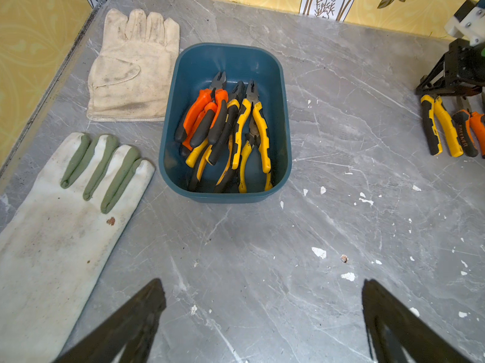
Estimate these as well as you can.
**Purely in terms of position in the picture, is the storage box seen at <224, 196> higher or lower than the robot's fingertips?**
Higher.

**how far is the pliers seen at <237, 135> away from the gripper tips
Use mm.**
Approx. 229 mm.

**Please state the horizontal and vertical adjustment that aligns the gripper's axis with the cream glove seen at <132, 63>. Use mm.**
231 mm left, then 92 mm up.

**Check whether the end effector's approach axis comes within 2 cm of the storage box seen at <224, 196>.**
No.

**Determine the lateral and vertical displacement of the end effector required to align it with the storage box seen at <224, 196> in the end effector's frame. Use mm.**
42 mm left, then 37 mm down.

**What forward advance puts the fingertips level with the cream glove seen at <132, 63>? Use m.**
Approx. 0.349 m.

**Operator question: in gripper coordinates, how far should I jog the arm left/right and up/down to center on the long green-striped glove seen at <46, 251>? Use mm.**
253 mm left, then 96 mm down.

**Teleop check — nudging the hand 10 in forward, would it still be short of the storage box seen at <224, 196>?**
No.

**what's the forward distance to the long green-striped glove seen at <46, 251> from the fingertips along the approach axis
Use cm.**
Approx. 11.4 cm.

